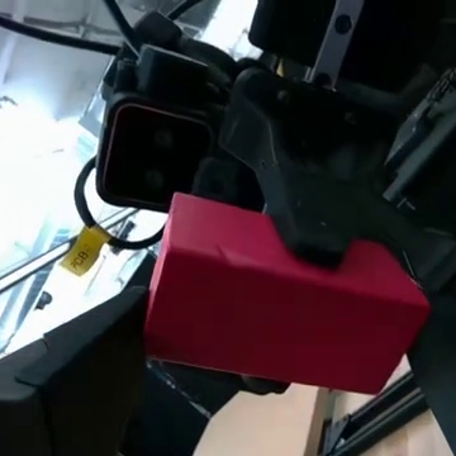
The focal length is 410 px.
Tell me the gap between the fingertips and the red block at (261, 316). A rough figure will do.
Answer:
22 mm
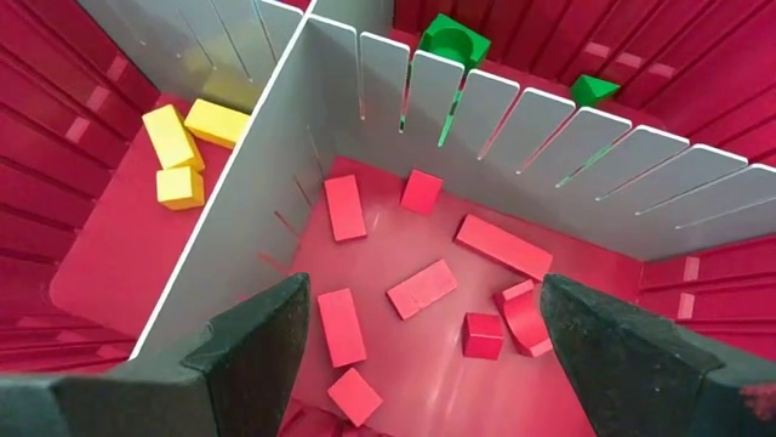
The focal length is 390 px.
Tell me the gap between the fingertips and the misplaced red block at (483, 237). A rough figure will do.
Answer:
275 mm
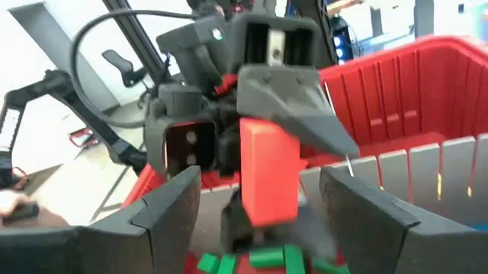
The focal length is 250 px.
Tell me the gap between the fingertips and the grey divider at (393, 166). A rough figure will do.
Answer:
225 mm
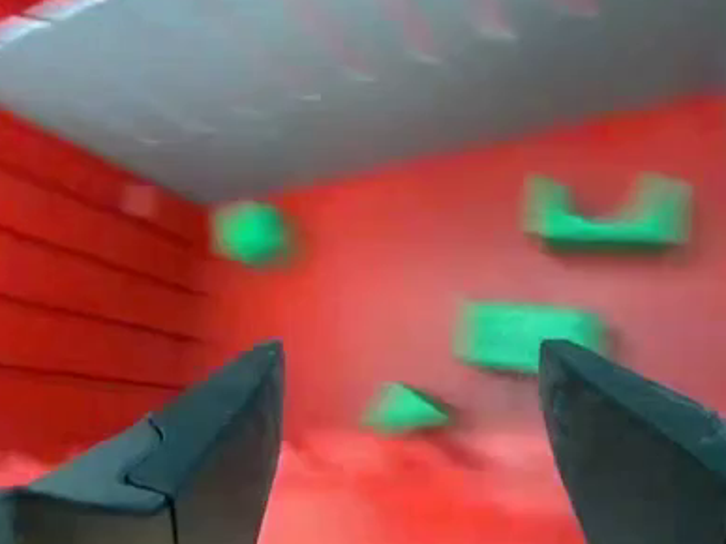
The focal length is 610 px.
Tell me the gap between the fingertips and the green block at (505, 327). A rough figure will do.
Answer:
190 mm
